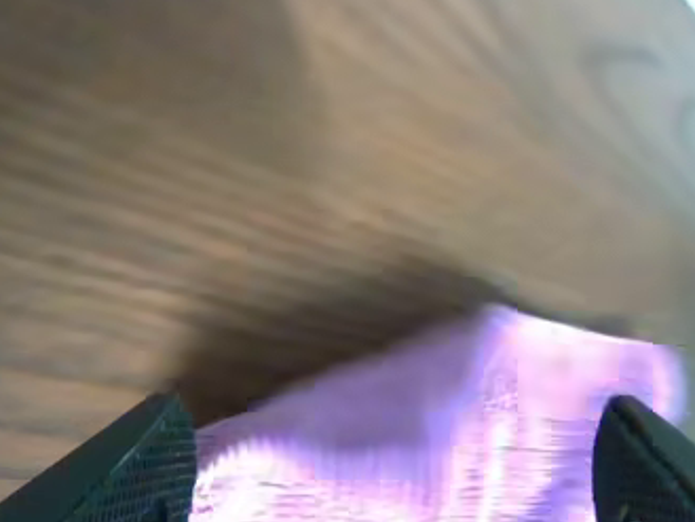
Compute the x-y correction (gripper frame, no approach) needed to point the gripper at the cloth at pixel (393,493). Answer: right by 0.1 in, down by 4.7 in
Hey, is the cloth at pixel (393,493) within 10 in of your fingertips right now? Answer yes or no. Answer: yes
